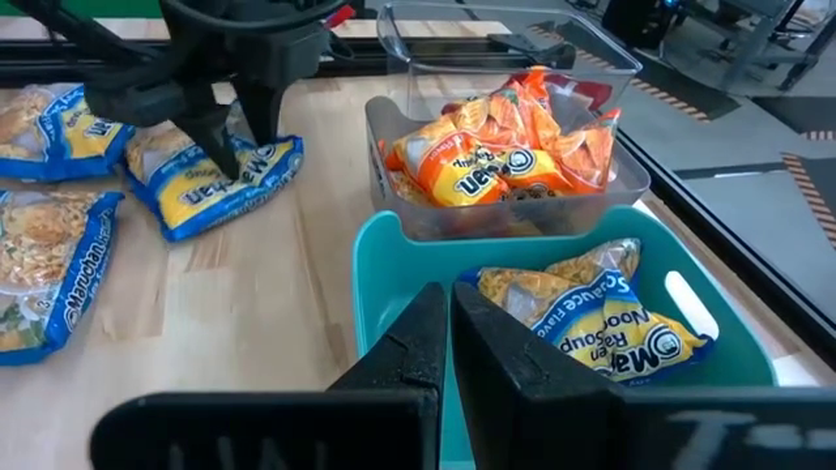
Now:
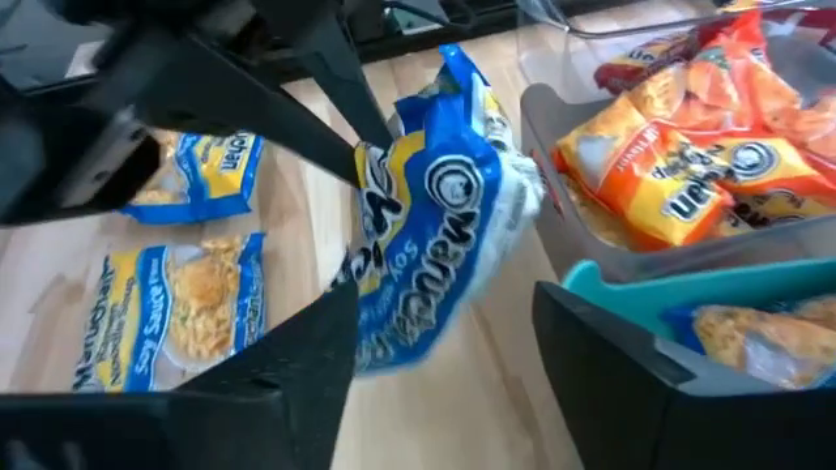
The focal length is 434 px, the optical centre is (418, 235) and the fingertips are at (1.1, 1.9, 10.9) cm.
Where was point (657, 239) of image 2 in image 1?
[449, 206]
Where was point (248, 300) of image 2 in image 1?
[91, 246]
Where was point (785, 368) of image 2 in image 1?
[529, 307]
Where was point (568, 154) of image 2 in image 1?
[400, 151]
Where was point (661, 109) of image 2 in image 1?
[469, 124]
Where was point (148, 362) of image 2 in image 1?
out of view
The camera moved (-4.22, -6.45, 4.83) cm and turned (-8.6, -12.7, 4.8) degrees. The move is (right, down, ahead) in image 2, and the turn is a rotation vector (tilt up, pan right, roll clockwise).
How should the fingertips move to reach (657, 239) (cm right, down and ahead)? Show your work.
Match in image 1: (449, 206)
Lens distortion: small
Corrected for the turn = (449, 206) rotated by (8.6, 12.7, -4.8) degrees = (545, 130)
Disparity in x = 545 - 657 = -112 px
Pixels from centre = 545 - 418 = 127 px
Depth = (focal length · move right - pixels from centre · move ahead) / disparity = (434 · (-4.22) - 127 · 4.83) / (-112) = (-1831.48 - 613.41) / (-112) = -2444.89 / (-112) = 21.8 cm
Right of the camera ≈ 12.2 cm
Down from the camera ≈ 0.2 cm
From the fingertips = (right, down, depth) - fingertips = (12.2, 0.2, 21.8) - (1.1, 1.9, 10.9) = (11.1, -1.7, 10.9) cm
Is that point where the fingertips would close? no
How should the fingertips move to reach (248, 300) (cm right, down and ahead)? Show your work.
Match in image 1: (91, 246)
Lens distortion: small
Corrected for the turn = (91, 246) rotated by (8.6, 12.7, -4.8) degrees = (221, 204)
Disparity in y = 204 - 300 = -96 px
Pixels from centre = 204 - 235 = -31 px
Depth = (focal length · move down - pixels from centre · move ahead) / disparity = (434 · (-6.45) - (-31) · 4.83) / (-96) = (-2799.3 - (-149.73)) / (-96) = -2649.57 / (-96) = 27.6 cm
Right of the camera = (x - centre x) · depth / focal length = (248 - 418) · 27.6 / 434 = -10.8 cm
Down from the camera = (y - centre y) · depth / focal length = (300 - 235) · 27.6 / 434 = 4.1 cm
From the fingertips = (right, down, depth) - fingertips = (-10.8, 4.1, 27.6) - (1.1, 1.9, 10.9) = (-11.9, 2.2, 16.7) cm
Is that point where the fingertips would close? no
